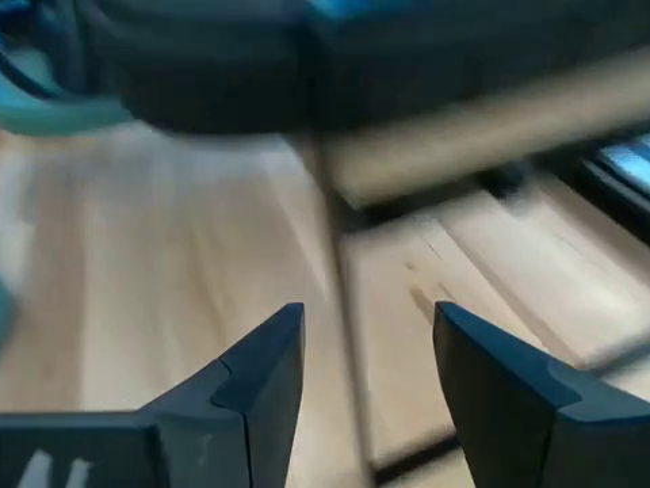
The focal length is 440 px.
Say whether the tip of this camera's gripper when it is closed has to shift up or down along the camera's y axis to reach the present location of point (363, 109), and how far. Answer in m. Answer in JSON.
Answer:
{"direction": "up", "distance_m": 0.044}

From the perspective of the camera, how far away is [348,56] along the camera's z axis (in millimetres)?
72

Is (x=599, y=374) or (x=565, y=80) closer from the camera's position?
(x=565, y=80)

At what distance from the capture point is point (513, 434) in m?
0.068

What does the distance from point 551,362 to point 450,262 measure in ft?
0.611

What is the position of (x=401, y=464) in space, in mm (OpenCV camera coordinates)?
(32, 92, 180)

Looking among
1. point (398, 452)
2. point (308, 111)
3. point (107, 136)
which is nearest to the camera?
point (308, 111)

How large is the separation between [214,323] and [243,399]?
19.0 cm

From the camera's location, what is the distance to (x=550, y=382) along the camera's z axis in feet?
0.213

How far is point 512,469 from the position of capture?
2.69 inches

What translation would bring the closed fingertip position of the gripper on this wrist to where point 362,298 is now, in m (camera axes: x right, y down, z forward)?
(0.008, 0.011, 0.134)

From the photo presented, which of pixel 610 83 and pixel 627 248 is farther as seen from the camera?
pixel 627 248

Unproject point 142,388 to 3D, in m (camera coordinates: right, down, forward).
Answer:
(-0.091, 0.072, 0.219)

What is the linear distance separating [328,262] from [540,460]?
8.16 inches

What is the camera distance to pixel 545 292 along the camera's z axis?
0.233m

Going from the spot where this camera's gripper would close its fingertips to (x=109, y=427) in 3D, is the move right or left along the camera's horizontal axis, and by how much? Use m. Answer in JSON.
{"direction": "left", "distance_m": 0.029}

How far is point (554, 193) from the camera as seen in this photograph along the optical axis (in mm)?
287

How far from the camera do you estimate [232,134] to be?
0.083 metres

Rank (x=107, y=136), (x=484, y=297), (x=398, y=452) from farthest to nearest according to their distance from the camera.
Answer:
(x=107, y=136) > (x=484, y=297) > (x=398, y=452)

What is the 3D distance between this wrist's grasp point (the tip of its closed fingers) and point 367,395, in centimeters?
10.8

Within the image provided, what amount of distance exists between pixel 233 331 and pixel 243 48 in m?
0.186

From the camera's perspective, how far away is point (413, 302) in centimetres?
23.7

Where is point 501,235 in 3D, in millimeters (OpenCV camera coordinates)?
(108, -5, 265)

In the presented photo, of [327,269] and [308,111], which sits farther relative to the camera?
[327,269]

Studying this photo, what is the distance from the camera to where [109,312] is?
25.6 centimetres

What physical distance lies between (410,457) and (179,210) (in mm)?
226
